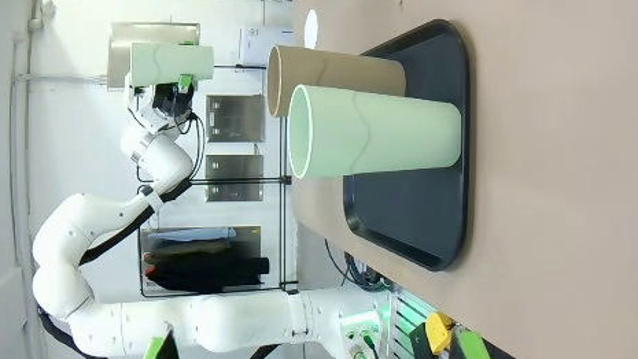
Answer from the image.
Input: After mirroring the image left-to-right, which would appear higher, the tan cup located at <294, 66> or the mint cup located at <346, 132>?
Output: the tan cup
Input: Treating the image as a 2D array with row 0 at the bottom, is the tan cup located at <294, 66> in a lower-numbered row than the mint cup located at <346, 132>?
Output: no
